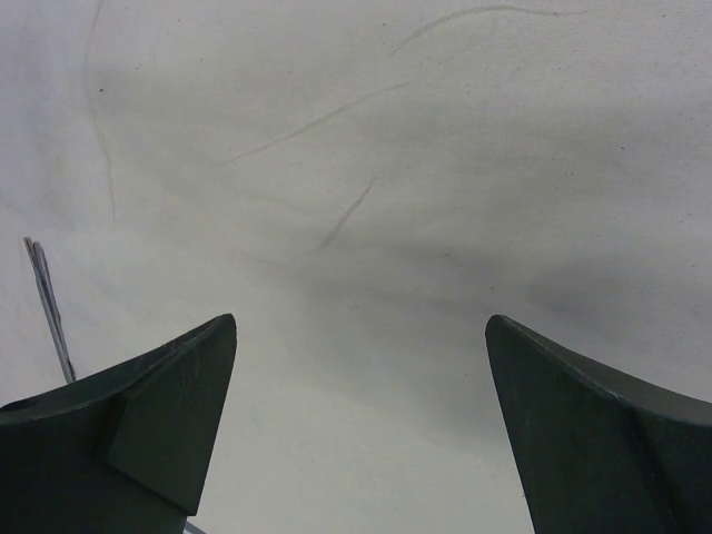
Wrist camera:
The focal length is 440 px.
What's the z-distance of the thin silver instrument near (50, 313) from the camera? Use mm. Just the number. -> 338
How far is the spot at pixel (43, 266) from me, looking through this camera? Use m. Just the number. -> 0.323
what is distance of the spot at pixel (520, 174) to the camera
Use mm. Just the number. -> 155
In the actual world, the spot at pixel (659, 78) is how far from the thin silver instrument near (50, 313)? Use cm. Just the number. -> 40.4
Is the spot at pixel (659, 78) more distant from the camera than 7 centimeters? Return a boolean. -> True
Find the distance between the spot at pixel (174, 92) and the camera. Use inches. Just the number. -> 8.5
